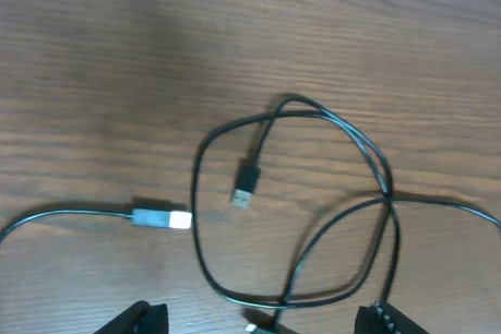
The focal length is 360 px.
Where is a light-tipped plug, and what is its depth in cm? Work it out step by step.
Location: (164, 219)
Edge pixels: (131, 217), (190, 220)
Size in pixels = sqrt((190 - 131)^2 + (220 - 217)^2) = 59 px
Real size: about 4.1 cm
Distance from the camera = focal length * real size / size in pixels = 360 * 4.1 / 59 = 25.0 cm
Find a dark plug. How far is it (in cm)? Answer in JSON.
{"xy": [247, 186], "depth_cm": 27.5}
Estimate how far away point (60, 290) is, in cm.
23.4
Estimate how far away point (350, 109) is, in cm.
32.2
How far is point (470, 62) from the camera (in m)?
0.378
